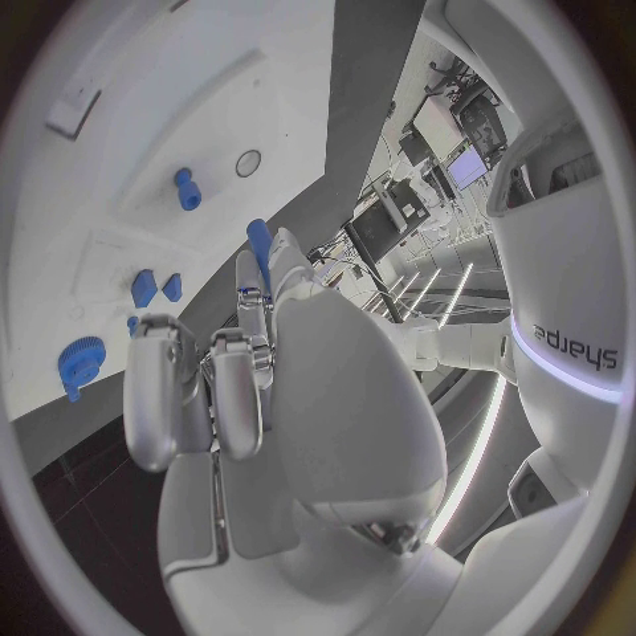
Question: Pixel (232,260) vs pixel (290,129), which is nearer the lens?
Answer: pixel (290,129)

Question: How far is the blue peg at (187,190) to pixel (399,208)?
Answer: about 1415 mm

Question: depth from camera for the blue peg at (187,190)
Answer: about 80 mm

